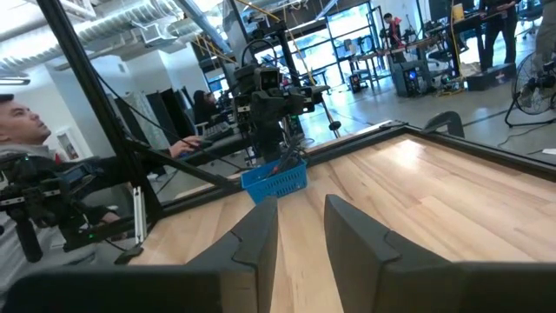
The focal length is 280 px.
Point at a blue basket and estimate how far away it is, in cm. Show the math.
Location: (288, 182)
Endpoints: (246, 189), (306, 169)
Apparent size = sqrt((306 - 246)**2 + (189 - 169)**2) = 63 px
Physical size ~ 13.9 cm
Depth = focal length * physical size / apparent size = 280 * 13.9 / 63 = 61.8 cm
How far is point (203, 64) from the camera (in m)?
5.131
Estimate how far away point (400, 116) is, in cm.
375.5
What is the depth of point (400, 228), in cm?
40.1
